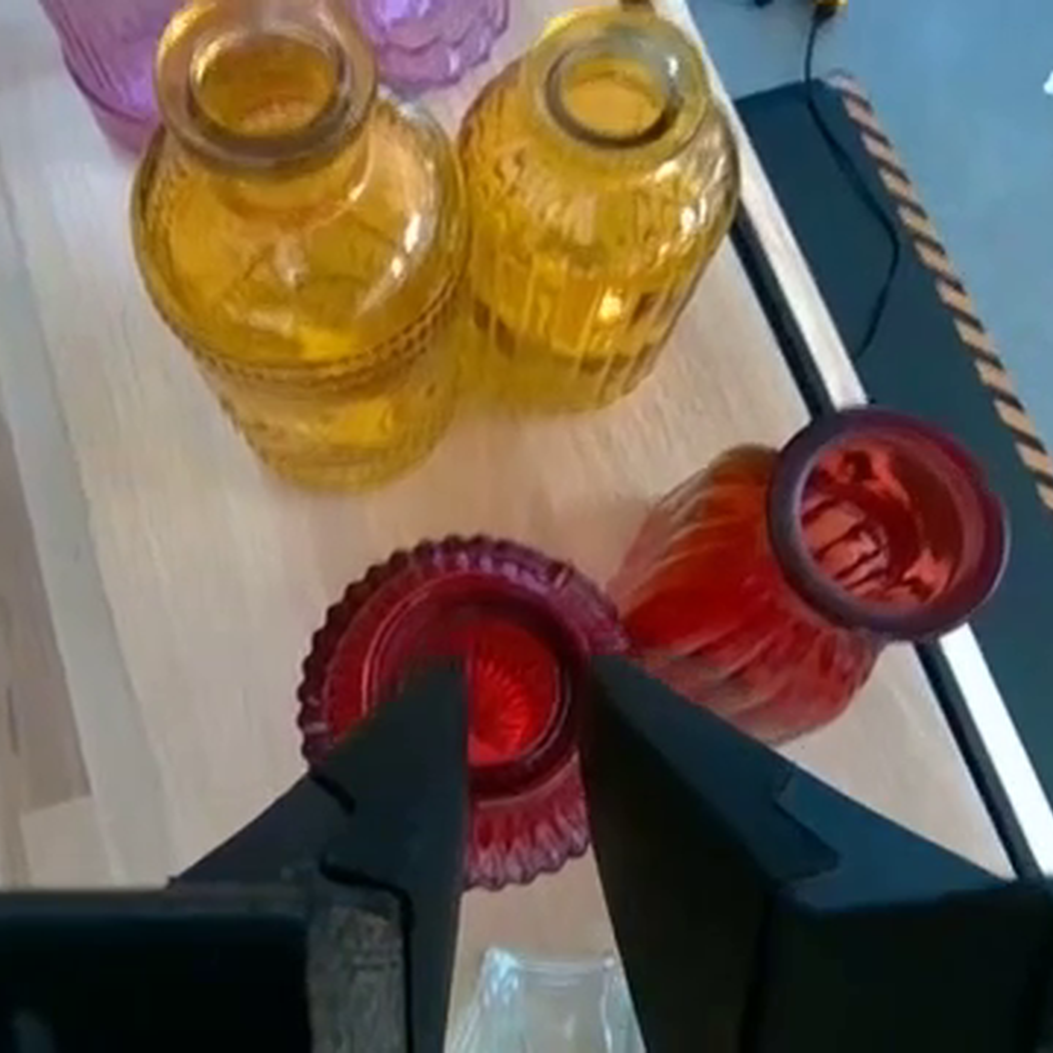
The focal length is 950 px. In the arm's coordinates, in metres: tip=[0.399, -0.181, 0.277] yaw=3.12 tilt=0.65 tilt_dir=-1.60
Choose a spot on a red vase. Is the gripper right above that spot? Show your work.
Red vase: pixel (820, 554)
Where the gripper would land: (528, 704)
Error right in the image: about 0.046 m
Error up in the image: about 0.024 m
Image right, in the arm's axes = (cos(yaw), sin(yaw)) = (cos(3.12), sin(3.12)) = (-1.000, 0.022)
Image up, in the arm's axes = (-sin(yaw), cos(yaw)) = (-0.022, -1.000)
Move = error right * image right + error up * image up = 0.046 * (-1.000, 0.022) + 0.024 * (-0.022, -1.000) = (-0.047, -0.023) m
Goal = tip + move = (0.399, -0.181) + (-0.047, -0.023) = (0.352, -0.204) m
Length of the move = sqrt((-0.047)^2 + (-0.023)^2) = 0.052 m
Lined up (within 0.02 m)? 0.052 >= 0.02, so no
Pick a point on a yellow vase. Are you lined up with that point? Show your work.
Yellow vase: pixel (299, 200)
Where the gripper would land: (528, 704)
Error right in the image: about -0.034 m
Error up in the image: about 0.082 m
Image right, in the arm's axes = (cos(yaw), sin(yaw)) = (cos(3.12), sin(3.12)) = (-1.000, 0.022)
Image up, in the arm's axes = (-sin(yaw), cos(yaw)) = (-0.022, -1.000)
Move = error right * image right + error up * image up = -0.034 * (-1.000, 0.022) + 0.082 * (-0.022, -1.000) = (0.032, -0.083) m
Goal = tip + move = (0.399, -0.181) + (0.032, -0.083) = (0.431, -0.264) m
Length of the move = sqrt(0.032^2 + (-0.083)^2) = 0.089 m
Lined up (within 0.02 m)? 0.089 >= 0.02, so no
